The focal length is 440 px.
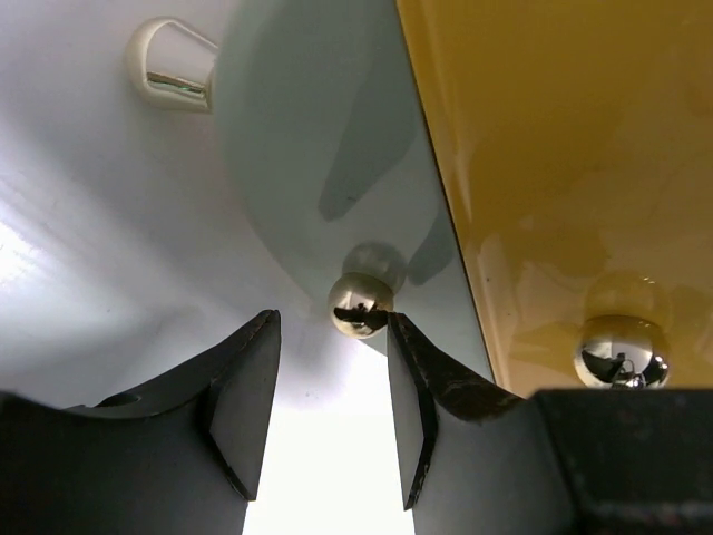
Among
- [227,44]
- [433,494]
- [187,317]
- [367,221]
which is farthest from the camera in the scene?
[187,317]

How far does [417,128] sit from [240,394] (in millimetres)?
72

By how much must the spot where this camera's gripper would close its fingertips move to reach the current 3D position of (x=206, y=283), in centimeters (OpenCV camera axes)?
(-5.0, -1.2, 2.0)

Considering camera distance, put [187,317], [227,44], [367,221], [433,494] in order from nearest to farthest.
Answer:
[433,494] → [227,44] → [367,221] → [187,317]

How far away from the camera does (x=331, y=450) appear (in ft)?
0.901

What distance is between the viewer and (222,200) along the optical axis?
17.1 cm

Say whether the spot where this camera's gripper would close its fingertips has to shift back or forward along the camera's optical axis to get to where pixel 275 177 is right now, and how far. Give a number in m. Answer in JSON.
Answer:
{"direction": "back", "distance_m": 0.026}

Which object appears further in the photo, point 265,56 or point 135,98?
point 135,98

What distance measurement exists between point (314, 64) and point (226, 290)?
0.108 m

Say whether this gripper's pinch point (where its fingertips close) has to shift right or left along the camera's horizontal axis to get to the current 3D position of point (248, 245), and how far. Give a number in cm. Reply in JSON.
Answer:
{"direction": "left", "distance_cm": 3.7}

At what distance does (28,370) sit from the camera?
11.8cm

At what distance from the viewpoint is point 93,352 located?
0.437 ft

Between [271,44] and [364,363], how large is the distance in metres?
0.237

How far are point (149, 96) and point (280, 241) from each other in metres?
0.060

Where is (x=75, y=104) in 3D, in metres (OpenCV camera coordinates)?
(-0.076, -0.046, 0.120)

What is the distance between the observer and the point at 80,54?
4.70 inches

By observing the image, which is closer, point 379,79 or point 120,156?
point 379,79

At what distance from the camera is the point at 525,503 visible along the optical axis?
0.046m

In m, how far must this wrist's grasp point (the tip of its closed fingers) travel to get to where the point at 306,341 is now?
0.090

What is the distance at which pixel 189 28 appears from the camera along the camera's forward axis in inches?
5.60

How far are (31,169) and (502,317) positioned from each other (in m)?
0.138

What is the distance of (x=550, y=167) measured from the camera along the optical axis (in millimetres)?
91

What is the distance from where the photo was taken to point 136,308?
0.144 m

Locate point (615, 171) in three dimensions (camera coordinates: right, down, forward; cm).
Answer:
(5.4, -2.0, 8.7)

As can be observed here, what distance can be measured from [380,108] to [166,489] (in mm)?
83

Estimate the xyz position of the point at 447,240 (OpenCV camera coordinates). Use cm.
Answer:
(2.7, -0.9, 12.1)

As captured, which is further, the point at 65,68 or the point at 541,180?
the point at 65,68
